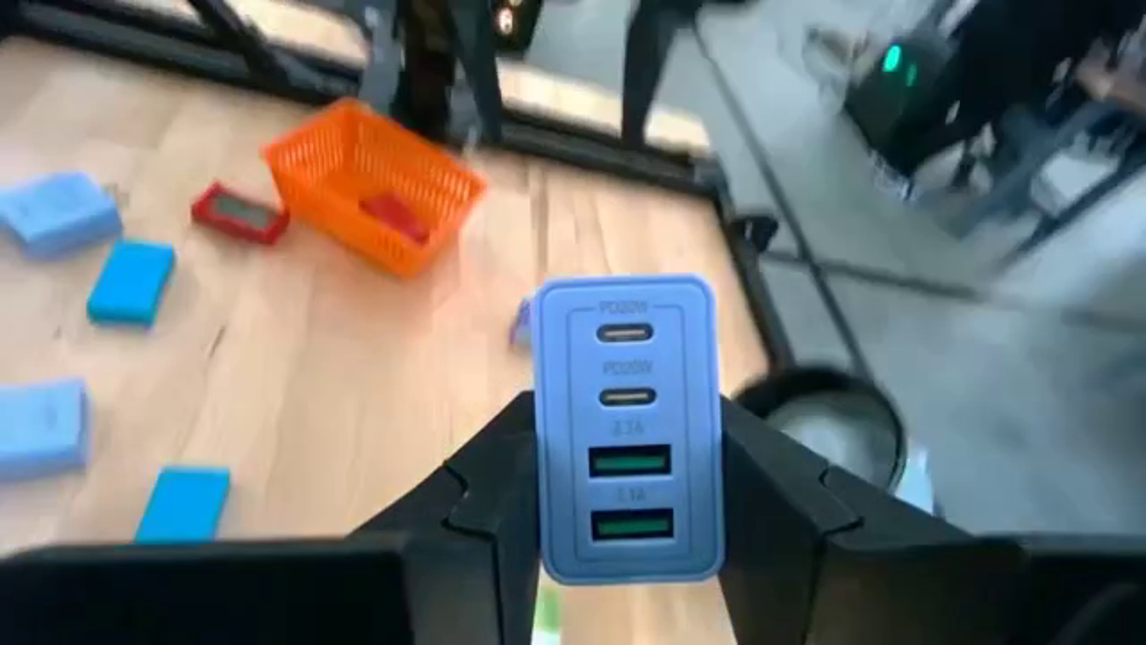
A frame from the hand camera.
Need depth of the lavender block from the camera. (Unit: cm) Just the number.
8.6
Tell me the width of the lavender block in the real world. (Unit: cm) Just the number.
2.8
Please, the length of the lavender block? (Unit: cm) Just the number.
4.5
